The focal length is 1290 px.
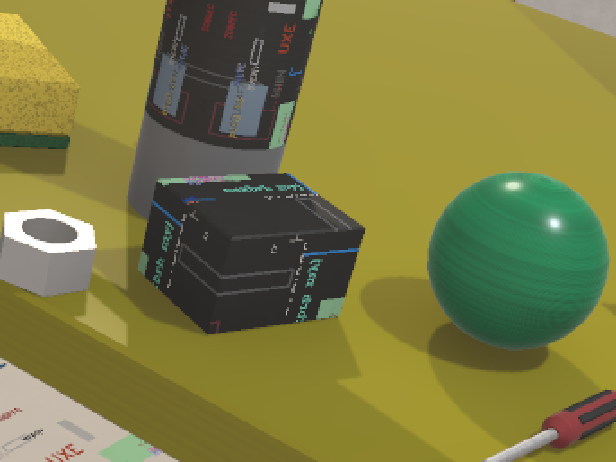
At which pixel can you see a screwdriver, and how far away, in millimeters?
(554, 434), 429 millimeters

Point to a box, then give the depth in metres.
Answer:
[248,250], 0.439 metres

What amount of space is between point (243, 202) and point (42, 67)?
15.3 centimetres

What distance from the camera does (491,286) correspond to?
462 mm

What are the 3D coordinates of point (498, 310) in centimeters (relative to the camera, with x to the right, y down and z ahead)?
(6.8, 2.8, 46.4)

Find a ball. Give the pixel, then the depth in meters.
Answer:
(518, 259), 0.458 meters

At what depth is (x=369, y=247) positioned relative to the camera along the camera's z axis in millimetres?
555

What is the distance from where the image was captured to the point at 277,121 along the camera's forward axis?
511mm

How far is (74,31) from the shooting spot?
0.736m

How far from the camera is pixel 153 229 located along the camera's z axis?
468 mm

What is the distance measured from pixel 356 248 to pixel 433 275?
0.106 ft

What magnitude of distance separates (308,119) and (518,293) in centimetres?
25.9

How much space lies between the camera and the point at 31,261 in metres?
0.439

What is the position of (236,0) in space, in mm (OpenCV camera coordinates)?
(-27, -85, 482)

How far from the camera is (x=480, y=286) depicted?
464 millimetres

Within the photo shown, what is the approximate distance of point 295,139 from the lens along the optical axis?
2.165 ft
